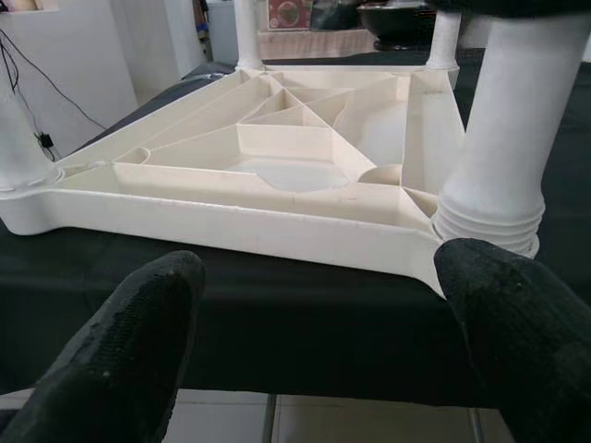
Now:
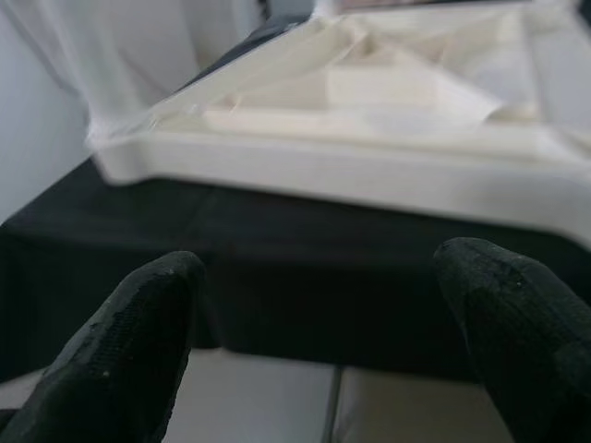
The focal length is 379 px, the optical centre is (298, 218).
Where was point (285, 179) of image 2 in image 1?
[184, 232]
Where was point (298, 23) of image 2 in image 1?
[225, 72]
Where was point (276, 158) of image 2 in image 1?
[175, 213]
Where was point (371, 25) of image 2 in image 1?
[288, 81]
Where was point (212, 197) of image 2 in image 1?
[115, 250]
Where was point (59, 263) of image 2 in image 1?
out of view
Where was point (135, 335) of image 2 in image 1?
on the gripper
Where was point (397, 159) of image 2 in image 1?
[278, 216]
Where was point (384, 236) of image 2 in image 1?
[266, 285]
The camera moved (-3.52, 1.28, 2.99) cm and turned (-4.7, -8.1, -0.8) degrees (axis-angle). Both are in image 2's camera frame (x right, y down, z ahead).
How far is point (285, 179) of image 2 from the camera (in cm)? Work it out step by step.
In image 1: (184, 232)
Lens distortion: small
Without the rotation = (184, 232) rotated by (4.7, 8.1, 0.8) degrees = (240, 200)
Parallax in x = 240 - 285 = -45 px
Pixels from centre = 240 - 298 = -58 px
Depth = (focal length × move right - pixels from centre × move ahead) / parallax = (379 × (-3.52) - (-58) × 2.99) / (-45) = (-1334.08 - (-173.42)) / (-45) = -1160.66 / (-45) = 25.8 cm
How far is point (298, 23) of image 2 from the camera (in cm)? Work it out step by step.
In image 1: (225, 72)
Lens distortion: small
Without the rotation = (225, 72) rotated by (4.7, 8.1, 0.8) degrees = (280, 37)
Parallax in x = 280 - 298 = -18 px
Pixels from centre = 280 - 298 = -18 px
Depth = (focal length × move right - pixels from centre × move ahead) / parallax = (379 × (-3.52) - (-18) × 2.99) / (-18) = (-1334.08 - (-53.82)) / (-18) = -1280.26 / (-18) = 71.1 cm
